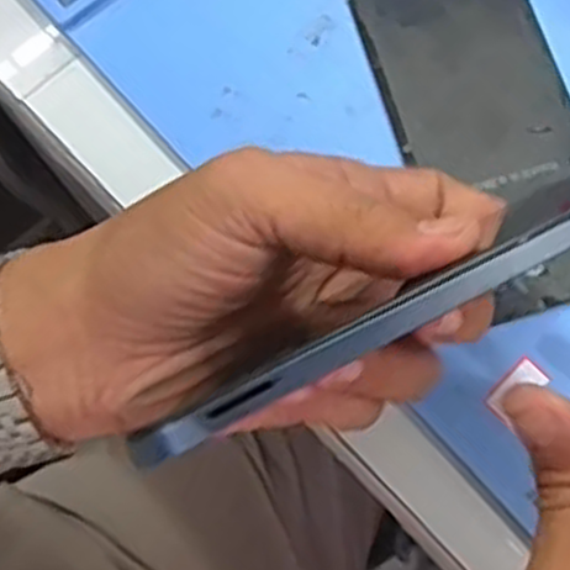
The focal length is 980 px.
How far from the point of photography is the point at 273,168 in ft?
0.86

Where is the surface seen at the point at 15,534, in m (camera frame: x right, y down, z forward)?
(-0.131, 0.121, 0.507)

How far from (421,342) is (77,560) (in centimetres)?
29.6

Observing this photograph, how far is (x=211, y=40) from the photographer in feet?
1.34

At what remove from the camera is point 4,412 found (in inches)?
11.96

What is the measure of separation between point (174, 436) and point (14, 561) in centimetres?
32.1

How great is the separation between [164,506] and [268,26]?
29.4 cm

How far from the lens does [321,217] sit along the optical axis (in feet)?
0.83

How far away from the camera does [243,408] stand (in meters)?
0.23

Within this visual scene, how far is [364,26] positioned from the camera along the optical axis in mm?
407

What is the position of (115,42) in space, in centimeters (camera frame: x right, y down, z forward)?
(-7.1, -10.2, 41.3)

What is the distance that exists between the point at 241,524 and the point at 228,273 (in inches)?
13.41

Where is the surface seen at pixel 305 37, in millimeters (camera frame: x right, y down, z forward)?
(9, -105, 407)

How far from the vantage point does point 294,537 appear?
1.902ft

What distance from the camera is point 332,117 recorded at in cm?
39.7

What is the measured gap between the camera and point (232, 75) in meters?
0.41

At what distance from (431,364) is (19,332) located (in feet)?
0.40
